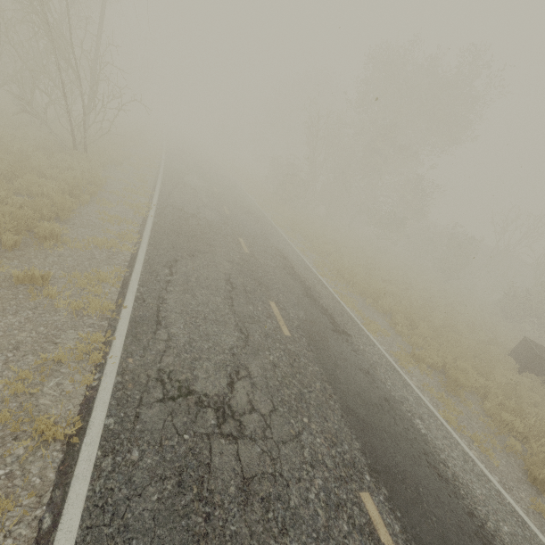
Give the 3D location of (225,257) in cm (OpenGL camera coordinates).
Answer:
(-164, 52, -984)

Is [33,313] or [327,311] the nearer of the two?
[33,313]

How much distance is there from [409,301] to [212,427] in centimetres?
1427

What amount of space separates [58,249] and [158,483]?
5.90m

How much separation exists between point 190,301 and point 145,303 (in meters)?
1.01

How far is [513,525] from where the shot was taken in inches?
190

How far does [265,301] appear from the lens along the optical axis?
8157mm

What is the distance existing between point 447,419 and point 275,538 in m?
5.89

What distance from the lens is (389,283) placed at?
1655 cm

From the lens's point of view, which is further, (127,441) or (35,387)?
(35,387)

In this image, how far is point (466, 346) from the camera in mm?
11718

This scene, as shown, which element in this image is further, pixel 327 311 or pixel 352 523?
pixel 327 311

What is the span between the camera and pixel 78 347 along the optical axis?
4.42 m

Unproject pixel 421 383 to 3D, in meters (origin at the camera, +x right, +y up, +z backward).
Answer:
(4.36, -3.25, -8.35)

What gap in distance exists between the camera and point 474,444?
21.9 ft

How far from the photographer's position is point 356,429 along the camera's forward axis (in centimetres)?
516

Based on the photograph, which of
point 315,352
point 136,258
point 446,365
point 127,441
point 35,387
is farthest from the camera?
point 446,365

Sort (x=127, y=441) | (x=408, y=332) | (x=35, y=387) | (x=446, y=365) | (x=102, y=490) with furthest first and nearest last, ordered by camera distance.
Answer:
(x=408, y=332) → (x=446, y=365) → (x=35, y=387) → (x=127, y=441) → (x=102, y=490)

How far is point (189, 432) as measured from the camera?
387 cm

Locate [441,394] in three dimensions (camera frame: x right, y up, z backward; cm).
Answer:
(479, -348, -811)

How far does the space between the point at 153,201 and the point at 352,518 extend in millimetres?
12489

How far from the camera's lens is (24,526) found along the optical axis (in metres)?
2.60
